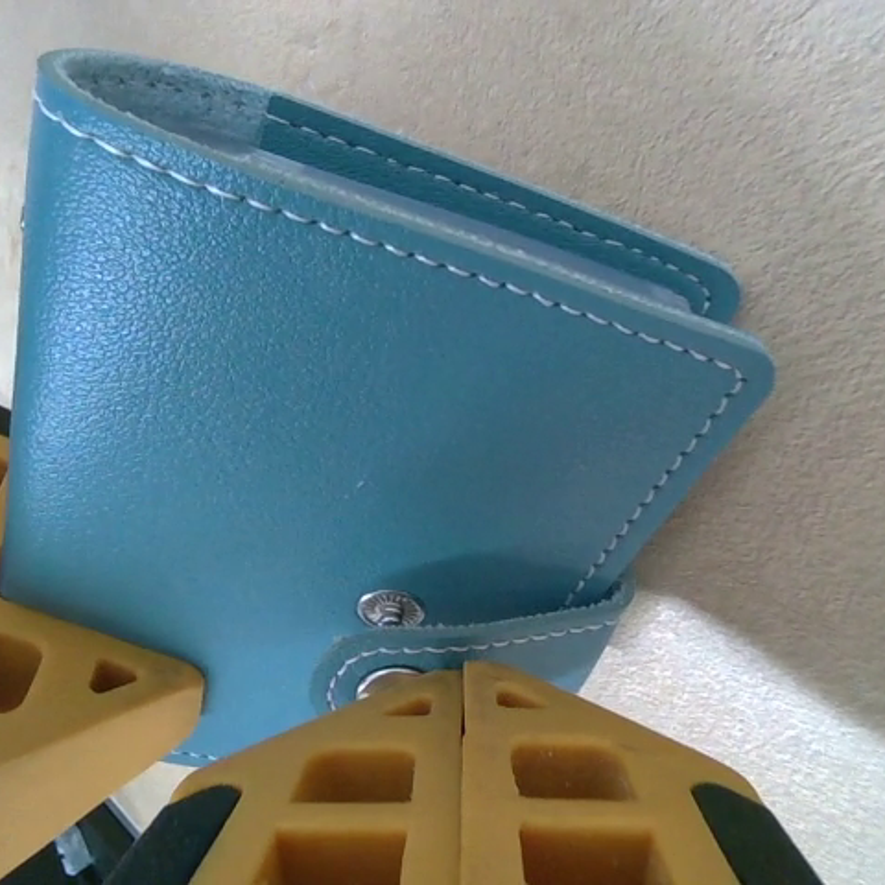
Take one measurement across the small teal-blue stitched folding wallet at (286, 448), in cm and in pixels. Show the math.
True size ~ 7.1 cm
Opposite edges: (20, 349), (624, 574)
Size in pixels = sqrt((624 - 20)**2 + (574 - 349)**2) = 645 px
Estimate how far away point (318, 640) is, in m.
0.10
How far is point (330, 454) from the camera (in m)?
0.08
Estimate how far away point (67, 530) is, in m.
0.08
